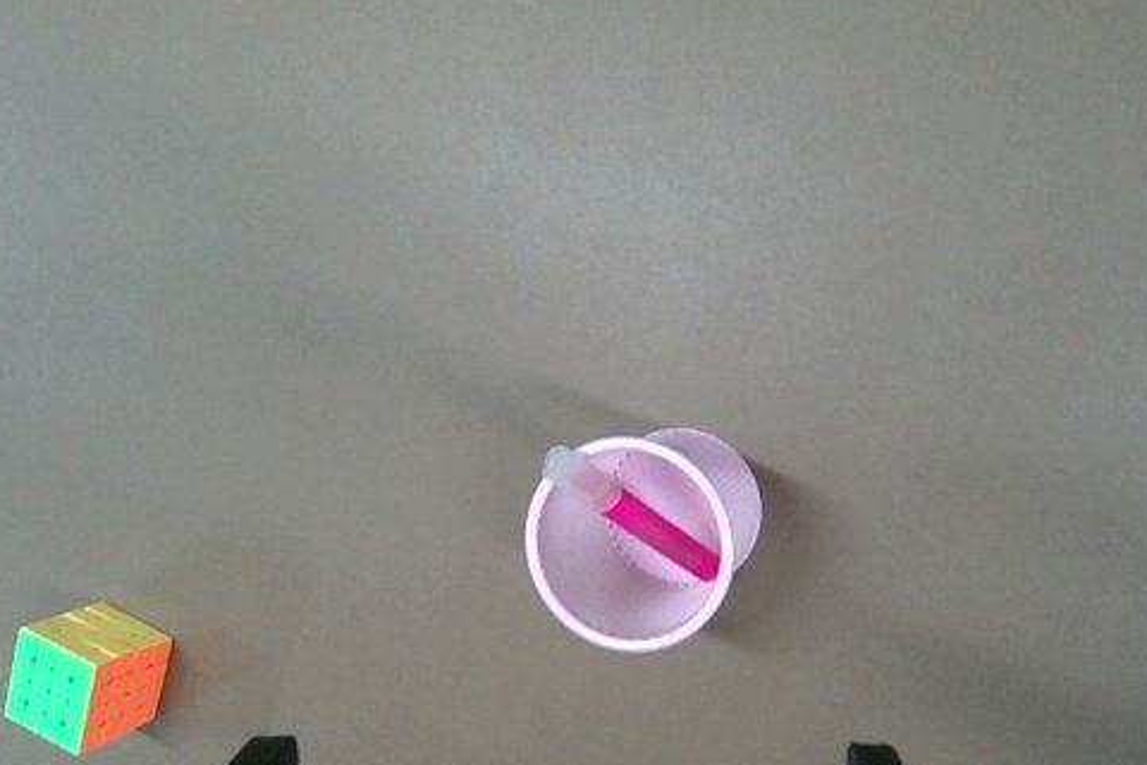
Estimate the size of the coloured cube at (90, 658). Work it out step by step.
Real span ≈ 9.2 cm
Opposite edges: (69, 749), (104, 602)
Span in the image = √((104 - 69)² + (749 - 602)²) = 151 px
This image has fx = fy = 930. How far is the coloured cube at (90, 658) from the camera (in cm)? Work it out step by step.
Depth = focal length · real span / span in the image = 930 · 9.2 / 151 = 56.7 cm
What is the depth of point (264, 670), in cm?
56.0
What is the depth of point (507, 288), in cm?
48.8
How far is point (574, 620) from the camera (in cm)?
39.3
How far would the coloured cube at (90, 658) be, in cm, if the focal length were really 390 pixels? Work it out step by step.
Depth = focal length · real span / span in the image = 390 · 9.2 / 151 = 23.8 cm
